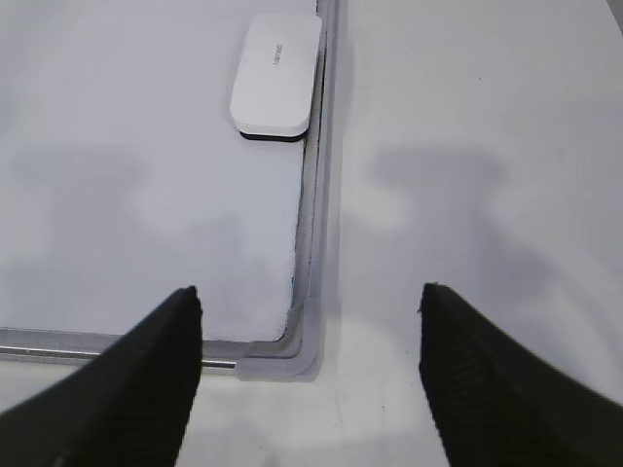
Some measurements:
How much distance lies between pixel (217, 115) and pixel (188, 82), point to point? Use centimeters. Tell me briefly.
About 4.8 cm, straight-line.

Compute the depth of pixel (37, 446) in camera coordinates. Use centimeters. Tell me briefly.
6.0 cm or so.

What's the distance from my viewpoint to pixel (217, 115)? Use centimeters. Tell me briefly.
It's 38.6 cm away.

How far is pixel (37, 446) located from pixel (453, 124)? Use centimeters. Tell me briefly.
About 37.2 cm, straight-line.

Pixel (474, 298) further away than pixel (188, 82)? Yes or no?
No

Which would the camera see as farther away: pixel (490, 79) or pixel (61, 214)? Tell me briefly.
Pixel (490, 79) is deeper.

What is the direct line distance between pixel (490, 79) and pixel (474, 298)? Use centimeters. Tell me briefly.
20.6 cm or so.

Say the depth of pixel (453, 124). Use centimeters. Tell me briefly.
Somewhere near 38.6 cm.

